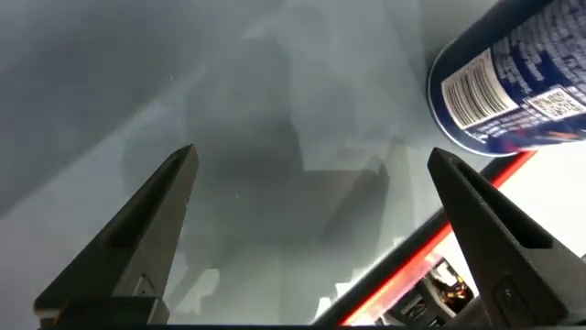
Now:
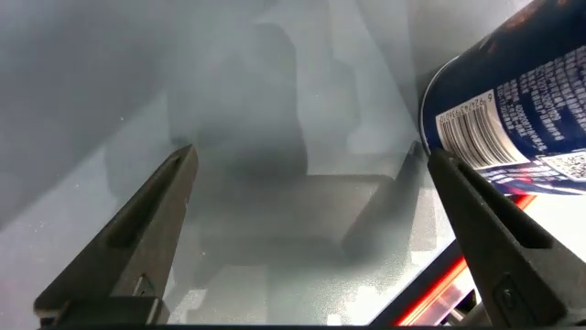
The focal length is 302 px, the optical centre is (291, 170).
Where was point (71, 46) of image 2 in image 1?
[131, 16]
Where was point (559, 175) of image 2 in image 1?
[542, 116]
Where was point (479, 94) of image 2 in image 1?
[478, 55]
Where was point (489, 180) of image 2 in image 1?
[486, 136]
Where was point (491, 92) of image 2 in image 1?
[488, 50]
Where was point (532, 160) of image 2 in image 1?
[520, 105]
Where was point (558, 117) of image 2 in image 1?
[539, 60]
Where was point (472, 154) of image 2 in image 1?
[472, 109]
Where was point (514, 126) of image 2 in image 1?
[506, 75]
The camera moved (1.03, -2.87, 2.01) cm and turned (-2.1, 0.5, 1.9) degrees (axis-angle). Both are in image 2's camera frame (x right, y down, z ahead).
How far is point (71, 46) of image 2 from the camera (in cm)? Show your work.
In image 1: (131, 16)
Lens distortion: small
Without the rotation = (131, 16) rotated by (2.1, -0.5, -1.9) degrees = (119, 7)
Parallax in x = 119 - 71 = 48 px
Pixels from centre = 119 - 291 = -172 px
Depth = (focal length · move right - pixels from centre · move ahead) / parallax = (302 · 1.03 - (-172) · 2.01) / 48 = (311.06 - (-345.72)) / 48 = 656.78 / 48 = 13.7 cm
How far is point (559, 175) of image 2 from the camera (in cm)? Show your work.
In image 1: (542, 116)
Lens distortion: small
Without the rotation = (542, 116) rotated by (2.1, -0.5, -1.9) degrees = (537, 97)
Parallax in y = 97 - 175 = -78 px
Pixels from centre = 97 - 170 = -73 px
Depth = (focal length · move down - pixels from centre · move ahead) / parallax = (302 · (-2.87) - (-73) · 2.01) / (-78) = (-866.74 - (-146.73)) / (-78) = -720.01 / (-78) = 9.2 cm
